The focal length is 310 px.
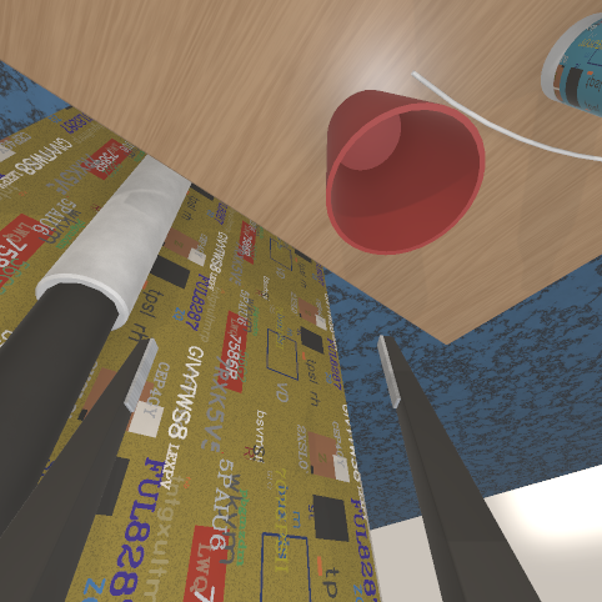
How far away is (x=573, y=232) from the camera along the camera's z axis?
0.331 meters

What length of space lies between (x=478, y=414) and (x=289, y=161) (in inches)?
100.80

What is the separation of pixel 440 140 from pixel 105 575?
0.403m

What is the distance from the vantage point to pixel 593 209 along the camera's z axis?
31.3 cm

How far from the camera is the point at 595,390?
2133mm

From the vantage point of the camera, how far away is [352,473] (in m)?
0.488

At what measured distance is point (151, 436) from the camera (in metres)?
0.333

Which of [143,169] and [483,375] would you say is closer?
[143,169]

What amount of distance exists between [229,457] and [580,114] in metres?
0.470

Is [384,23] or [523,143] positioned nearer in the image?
[384,23]

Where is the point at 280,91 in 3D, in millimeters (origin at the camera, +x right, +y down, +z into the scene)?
(-16, -154, 226)

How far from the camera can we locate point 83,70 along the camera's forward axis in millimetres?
210

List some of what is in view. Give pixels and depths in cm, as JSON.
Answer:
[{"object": "cup", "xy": [400, 171], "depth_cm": 24.4}]

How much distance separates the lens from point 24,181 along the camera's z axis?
41.0 cm

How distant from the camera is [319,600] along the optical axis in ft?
1.144

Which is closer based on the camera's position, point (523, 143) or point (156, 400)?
point (523, 143)

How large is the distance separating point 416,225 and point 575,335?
2.028 metres

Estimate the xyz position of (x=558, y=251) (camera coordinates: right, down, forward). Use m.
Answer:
(0.282, -0.055, 0.348)
